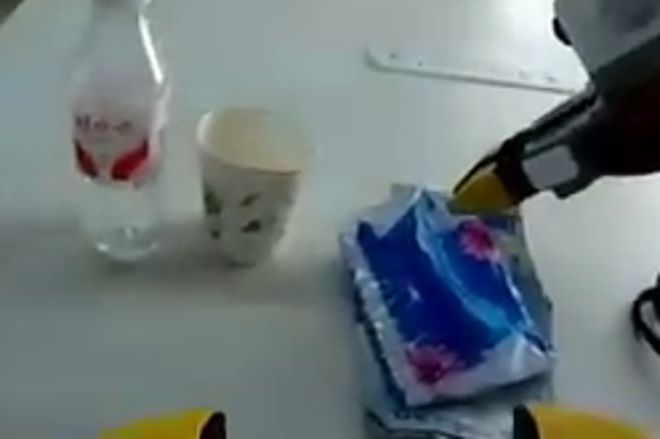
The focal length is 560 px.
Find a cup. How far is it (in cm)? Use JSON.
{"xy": [238, 187], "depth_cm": 30.6}
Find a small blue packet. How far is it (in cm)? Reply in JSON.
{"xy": [451, 307], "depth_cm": 30.3}
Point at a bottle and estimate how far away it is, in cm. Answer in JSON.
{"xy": [121, 91], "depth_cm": 26.1}
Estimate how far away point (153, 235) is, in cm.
32.7
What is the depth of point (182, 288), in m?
0.317
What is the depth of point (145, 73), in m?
0.266
